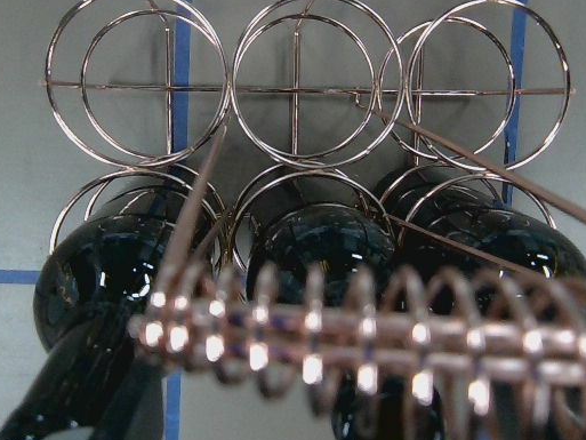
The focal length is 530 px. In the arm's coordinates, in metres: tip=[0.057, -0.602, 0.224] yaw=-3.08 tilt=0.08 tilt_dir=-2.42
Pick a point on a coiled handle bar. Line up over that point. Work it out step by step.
Coiled handle bar: pixel (369, 338)
Spot straight below the gripper: (320, 367)
Gap right in the image ≈ 0.008 m
Gap up in the image ≈ 0.020 m
Image right, in the arm's axes = (cos(yaw), sin(yaw)) = (cos(-3.08), sin(-3.08)) = (-0.998, -0.062)
Image up, in the arm's axes = (-sin(yaw), cos(yaw)) = (0.062, -0.998)
Move = gap right × image right + gap up × image up = 0.008 × (-0.998, -0.062) + 0.020 × (0.062, -0.998) = (-0.007, -0.020) m
New position = tip + move = (0.057, -0.602) + (-0.007, -0.020) = (0.050, -0.622) m
Distance to move = √((-0.007)² + (-0.020)²) = 0.021 m
Already lined up (within 0.02 m)? 0.021 ≥ 0.02, so no
